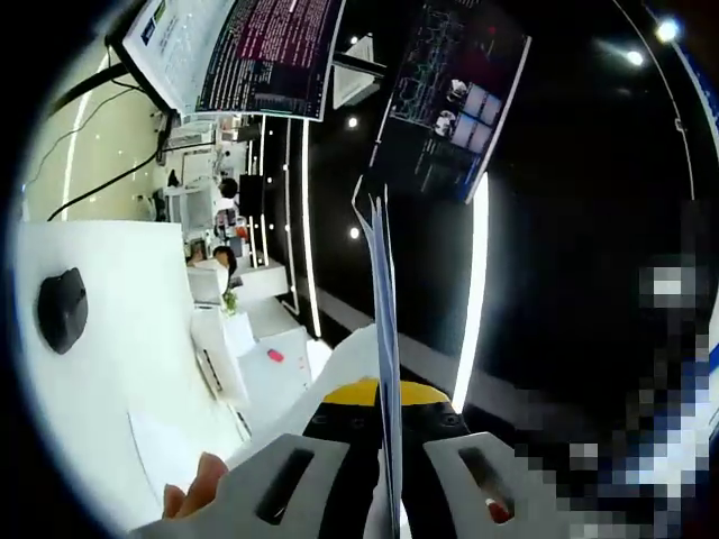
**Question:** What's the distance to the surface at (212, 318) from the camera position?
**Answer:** 29.8 inches

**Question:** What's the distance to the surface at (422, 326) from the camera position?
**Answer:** 114.4 inches

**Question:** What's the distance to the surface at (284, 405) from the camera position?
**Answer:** 55.7 inches

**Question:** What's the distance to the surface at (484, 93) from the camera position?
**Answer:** 16.3 inches

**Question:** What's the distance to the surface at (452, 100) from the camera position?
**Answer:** 16.3 inches

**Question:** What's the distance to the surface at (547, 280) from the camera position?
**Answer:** 66.5 inches

